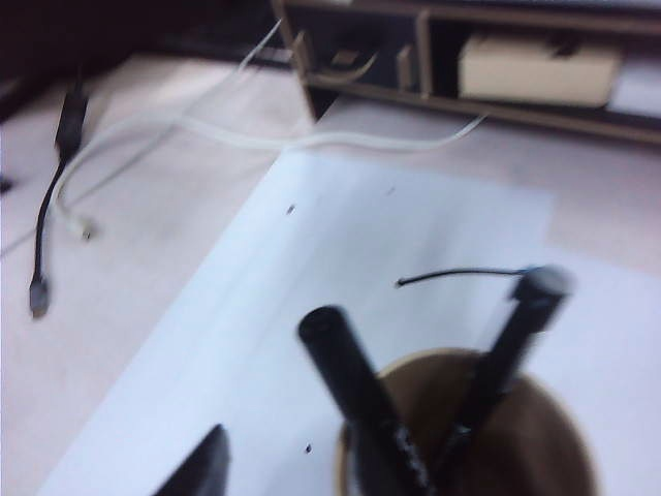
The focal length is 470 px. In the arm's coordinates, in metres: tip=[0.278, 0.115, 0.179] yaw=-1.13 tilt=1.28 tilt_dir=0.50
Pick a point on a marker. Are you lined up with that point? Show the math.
Marker: at (356, 386)
Where the gripper would land if lowered vertically: below the image
Offset right in the image ≈ 0.008 m
Offset up in the image ≈ 0.024 m
Image right, in the arm's axes = (cos(yaw), sin(yaw)) = (cos(-1.13), sin(-1.13)) = (0.427, -0.904)
Image up, in the arm's axes = (-sin(yaw), cos(yaw)) = (0.904, 0.427)
Move = offset right * image right + offset up * image up = 0.008 * (0.427, -0.904) + 0.024 * (0.904, 0.427) = (0.025, 0.003) m
Target = tip + move = (0.278, 0.115) + (0.025, 0.003) = (0.303, 0.118) m
Distance to move = sqrt(0.025^2 + 0.003^2) = 0.025 m
Lined up (within 0.02 m)? 0.025 >= 0.02, so no
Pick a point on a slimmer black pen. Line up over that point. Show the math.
Slimmer black pen: at (511, 335)
Where the gripper would land if lowered vertically: below the image
Offset right in the image ≈ 0.053 m
Offset up in the image ≈ 0.037 m
Image right, in the arm's axes = (cos(yaw), sin(yaw)) = (cos(-1.13), sin(-1.13)) = (0.427, -0.904)
Image up, in the arm's axes = (-sin(yaw), cos(yaw)) = (0.904, 0.427)
Move = offset right * image right + offset up * image up = 0.053 * (0.427, -0.904) + 0.037 * (0.904, 0.427) = (0.056, -0.032) m
Target = tip + move = (0.278, 0.115) + (0.056, -0.032) = (0.334, 0.083) m
Distance to move = sqrt(0.056^2 + (-0.032)^2) = 0.064 m
Lined up to begin with (within 0.02 m)? 0.064 >= 0.02, so no
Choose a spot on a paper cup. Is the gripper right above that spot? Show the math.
Paper cup: at (537, 412)
Where the gripper would land if lowered vertically: below the image
Offset right in the image ≈ 0.062 m
Offset up in the image ≈ 0.027 m
Image right, in the arm's axes = (cos(yaw), sin(yaw)) = (cos(-1.13), sin(-1.13)) = (0.427, -0.904)
Image up, in the arm's axes = (-sin(yaw), cos(yaw)) = (0.904, 0.427)
Move = offset right * image right + offset up * image up = 0.062 * (0.427, -0.904) + 0.027 * (0.904, 0.427) = (0.051, -0.045) m
Target = tip + move = (0.278, 0.115) + (0.051, -0.045) = (0.329, 0.070) m
Distance to move = sqrt(0.051^2 + (-0.045)^2) = 0.068 m
Lined up (within 0.02 m)? 0.068 >= 0.02, so no
